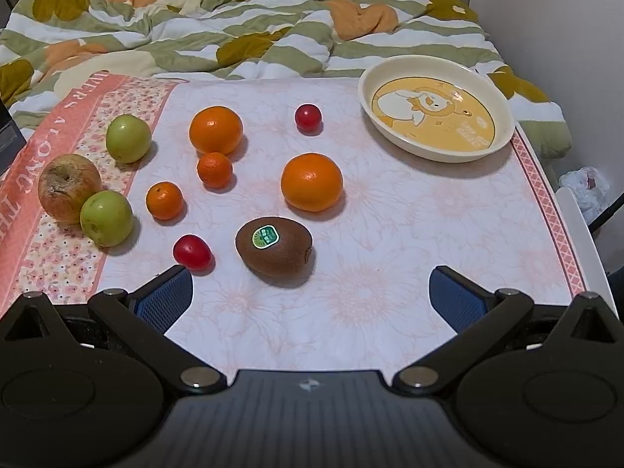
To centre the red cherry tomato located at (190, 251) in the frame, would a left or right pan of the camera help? left
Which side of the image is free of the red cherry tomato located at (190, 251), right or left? right
